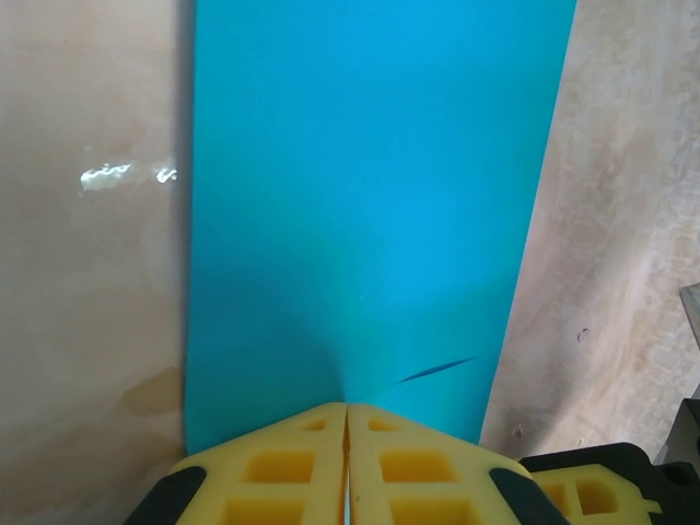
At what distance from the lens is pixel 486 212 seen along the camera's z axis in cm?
11.5

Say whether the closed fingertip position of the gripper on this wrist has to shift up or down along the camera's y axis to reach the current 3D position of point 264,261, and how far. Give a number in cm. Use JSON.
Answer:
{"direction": "up", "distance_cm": 3.5}

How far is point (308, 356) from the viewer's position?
8.5 centimetres

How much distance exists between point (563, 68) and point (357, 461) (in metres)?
0.125

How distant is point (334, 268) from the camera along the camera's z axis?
0.085m

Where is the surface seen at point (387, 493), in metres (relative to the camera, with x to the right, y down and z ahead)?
(0.006, 0.031, 0.058)

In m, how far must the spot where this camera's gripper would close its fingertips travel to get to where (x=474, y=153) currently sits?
0.071

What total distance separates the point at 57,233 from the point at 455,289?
90 mm

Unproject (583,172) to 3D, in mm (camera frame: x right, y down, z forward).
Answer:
(85, -33, 152)

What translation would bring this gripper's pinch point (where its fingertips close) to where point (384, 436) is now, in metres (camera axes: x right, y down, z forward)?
(0.006, -0.005, -0.020)

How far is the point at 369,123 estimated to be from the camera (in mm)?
83

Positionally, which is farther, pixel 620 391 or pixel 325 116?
pixel 620 391

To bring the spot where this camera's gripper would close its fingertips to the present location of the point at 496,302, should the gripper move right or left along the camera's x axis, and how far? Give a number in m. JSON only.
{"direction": "right", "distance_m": 0.045}

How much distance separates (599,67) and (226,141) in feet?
0.453

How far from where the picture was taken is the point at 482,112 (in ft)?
0.344

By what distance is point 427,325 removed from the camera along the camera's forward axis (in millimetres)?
109

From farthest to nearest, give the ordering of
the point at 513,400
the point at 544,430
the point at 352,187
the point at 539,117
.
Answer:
1. the point at 544,430
2. the point at 513,400
3. the point at 539,117
4. the point at 352,187

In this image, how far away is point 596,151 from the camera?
0.155 m

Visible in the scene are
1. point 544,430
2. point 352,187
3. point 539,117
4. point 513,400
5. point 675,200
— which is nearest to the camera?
point 352,187

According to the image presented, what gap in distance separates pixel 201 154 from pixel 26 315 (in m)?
0.031

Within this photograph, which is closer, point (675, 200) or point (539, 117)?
point (539, 117)

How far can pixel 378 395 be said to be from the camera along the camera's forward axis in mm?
103

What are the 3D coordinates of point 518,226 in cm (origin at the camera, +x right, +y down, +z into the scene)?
(5.2, -1.2, 12.8)

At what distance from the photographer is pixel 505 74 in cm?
10.7

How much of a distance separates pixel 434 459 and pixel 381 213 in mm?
48

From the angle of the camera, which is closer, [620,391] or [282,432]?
[282,432]
